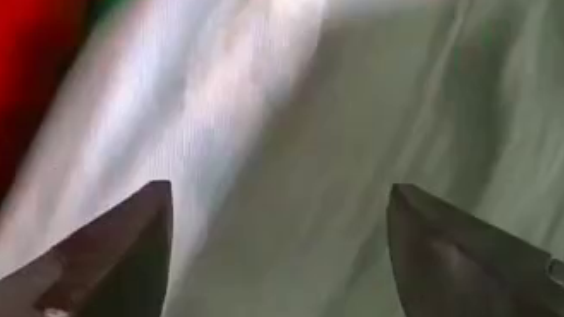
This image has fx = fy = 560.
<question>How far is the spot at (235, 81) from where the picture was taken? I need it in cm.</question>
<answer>15.5 centimetres</answer>
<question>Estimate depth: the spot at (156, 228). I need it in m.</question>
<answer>0.090 metres</answer>
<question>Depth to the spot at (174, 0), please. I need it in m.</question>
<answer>0.153 metres</answer>
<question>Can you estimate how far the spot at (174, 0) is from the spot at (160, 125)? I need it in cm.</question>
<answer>3.6 centimetres</answer>
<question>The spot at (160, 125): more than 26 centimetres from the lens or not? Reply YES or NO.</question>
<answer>NO</answer>
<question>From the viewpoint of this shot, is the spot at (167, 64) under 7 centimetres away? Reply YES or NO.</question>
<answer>NO</answer>
